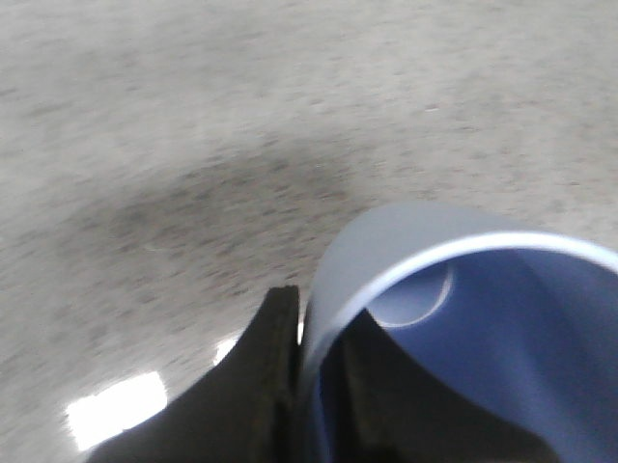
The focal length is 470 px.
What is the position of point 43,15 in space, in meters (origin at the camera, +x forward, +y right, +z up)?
(0.217, -0.121, 0.089)

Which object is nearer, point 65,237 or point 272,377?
point 272,377

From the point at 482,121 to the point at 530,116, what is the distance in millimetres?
30

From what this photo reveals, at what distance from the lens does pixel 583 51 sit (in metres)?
0.280

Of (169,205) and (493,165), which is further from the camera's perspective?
(493,165)

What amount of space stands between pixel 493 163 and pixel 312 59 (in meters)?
0.114

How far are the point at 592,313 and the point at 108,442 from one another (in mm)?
114

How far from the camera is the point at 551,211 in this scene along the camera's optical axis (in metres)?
0.265

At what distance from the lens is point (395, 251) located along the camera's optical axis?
0.348 feet

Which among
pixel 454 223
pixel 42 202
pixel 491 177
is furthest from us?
pixel 491 177

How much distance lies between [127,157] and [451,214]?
0.149 meters

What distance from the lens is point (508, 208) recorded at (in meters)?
0.260

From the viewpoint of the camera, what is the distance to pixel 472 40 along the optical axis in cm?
26.5

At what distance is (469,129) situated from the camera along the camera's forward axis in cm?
26.0

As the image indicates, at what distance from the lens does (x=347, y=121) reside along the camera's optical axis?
0.246m

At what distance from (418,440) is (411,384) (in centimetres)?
1.6

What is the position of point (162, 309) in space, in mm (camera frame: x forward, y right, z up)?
(219, -68, -46)

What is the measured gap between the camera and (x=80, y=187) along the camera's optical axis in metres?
0.215

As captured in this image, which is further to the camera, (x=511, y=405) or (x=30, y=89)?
(x=30, y=89)

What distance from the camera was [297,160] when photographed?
9.38 inches

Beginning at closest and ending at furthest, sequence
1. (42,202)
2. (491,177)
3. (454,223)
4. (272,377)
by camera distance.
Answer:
(272,377)
(454,223)
(42,202)
(491,177)

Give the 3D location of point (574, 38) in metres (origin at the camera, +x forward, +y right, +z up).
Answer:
(0.279, 0.154, 0.101)

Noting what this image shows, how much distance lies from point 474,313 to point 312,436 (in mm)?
94
